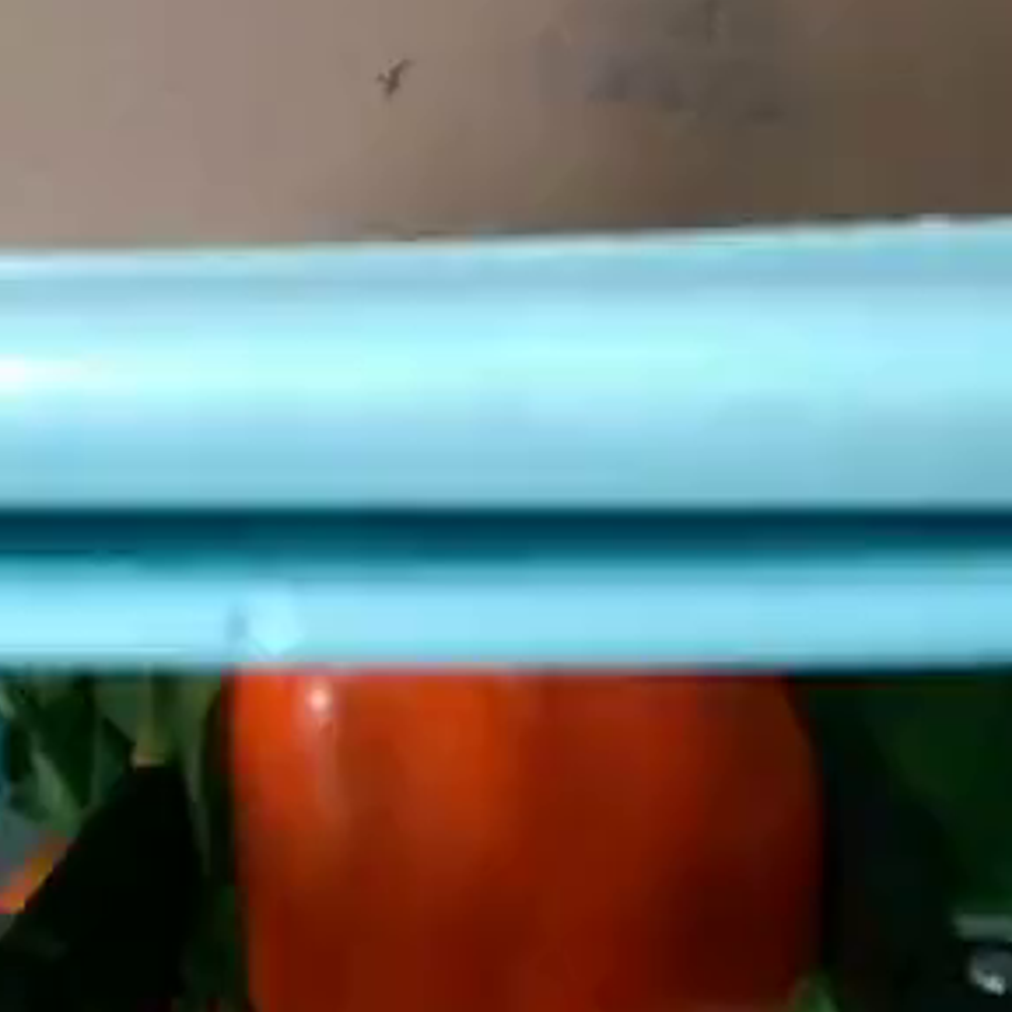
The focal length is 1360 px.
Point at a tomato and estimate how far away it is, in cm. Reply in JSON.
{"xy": [520, 891], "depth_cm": 11.7}
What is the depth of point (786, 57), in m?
0.188
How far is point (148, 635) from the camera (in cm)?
4.9
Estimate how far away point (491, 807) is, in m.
0.116
